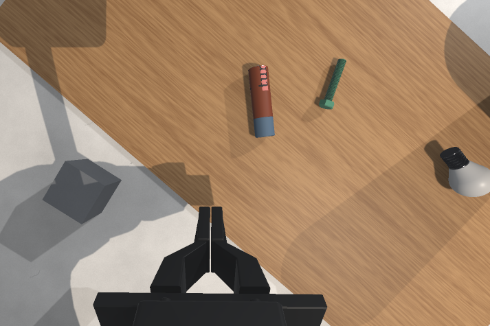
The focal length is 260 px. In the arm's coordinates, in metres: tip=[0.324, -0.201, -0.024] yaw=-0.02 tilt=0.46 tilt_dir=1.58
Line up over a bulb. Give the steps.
Bulb: pixel (467, 174)
Spot straight below the gripper: (211, 203)
Offset right in the picture ≈ 0.177 m
Offset up in the picture ≈ 0.027 m
Picture right, in the arm's axes = (cos(yaw), sin(yaw)) = (cos(-0.02), sin(-0.02)) = (1.000, -0.020)
Picture up, in the arm's axes = (-sin(yaw), cos(yaw)) = (0.020, 1.000)
Move = offset right × picture right + offset up × picture up = 0.177 × (1.000, -0.020) + 0.027 × (0.020, 1.000) = (0.178, 0.023) m
Goal = tip + move = (0.324, -0.201) + (0.178, 0.023) = (0.502, -0.178) m
Distance to move = √(0.178² + 0.023²) = 0.179 m
Lined up before the move (within 0.02 m)? 0.179 ≥ 0.02, so no
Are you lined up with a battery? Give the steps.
Battery: pixel (261, 101)
Spot straight below the gripper: (211, 203)
Offset right in the picture ≈ 0.034 m
Offset up in the picture ≈ 0.077 m
Picture right, in the arm's axes = (cos(yaw), sin(yaw)) = (cos(-0.02), sin(-0.02)) = (1.000, -0.020)
Picture up, in the arm's axes = (-sin(yaw), cos(yaw)) = (0.020, 1.000)
Move = offset right × picture right + offset up × picture up = 0.034 × (1.000, -0.020) + 0.077 × (0.020, 1.000) = (0.036, 0.076) m
Goal = tip + move = (0.324, -0.201) + (0.036, 0.076) = (0.360, -0.125) m
Distance to move = √(0.036² + 0.076²) = 0.084 m
Lined up (within 0.02 m)? 0.084 ≥ 0.02, so no
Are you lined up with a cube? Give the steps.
Cube: pixel (81, 189)
Spot straight below the gripper: (211, 203)
Offset right in the picture ≈ -0.088 m
Offset up in the picture ≈ 0.015 m
Picture right, in the arm's axes = (cos(yaw), sin(yaw)) = (cos(-0.02), sin(-0.02)) = (1.000, -0.020)
Picture up, in the arm's axes = (-sin(yaw), cos(yaw)) = (0.020, 1.000)
Move = offset right × picture right + offset up × picture up = -0.088 × (1.000, -0.020) + 0.015 × (0.020, 1.000) = (-0.088, 0.017) m
Goal = tip + move = (0.324, -0.201) + (-0.088, 0.017) = (0.236, -0.184) m
Distance to move = √((-0.088)² + 0.017²) = 0.090 m
Lined up (within 0.02 m)? 0.090 ≥ 0.02, so no
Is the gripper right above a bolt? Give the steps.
Bolt: pixel (332, 85)
Spot straight below the gripper: (211, 203)
Offset right in the picture ≈ 0.087 m
Offset up in the picture ≈ 0.090 m
Picture right, in the arm's axes = (cos(yaw), sin(yaw)) = (cos(-0.02), sin(-0.02)) = (1.000, -0.020)
Picture up, in the arm's axes = (-sin(yaw), cos(yaw)) = (0.020, 1.000)
Move = offset right × picture right + offset up × picture up = 0.087 × (1.000, -0.020) + 0.090 × (0.020, 1.000) = (0.089, 0.088) m
Goal = tip + move = (0.324, -0.201) + (0.089, 0.088) = (0.413, -0.113) m
Distance to move = √(0.089² + 0.088²) = 0.125 m
Lined up (within 0.02 m)? 0.125 ≥ 0.02, so no
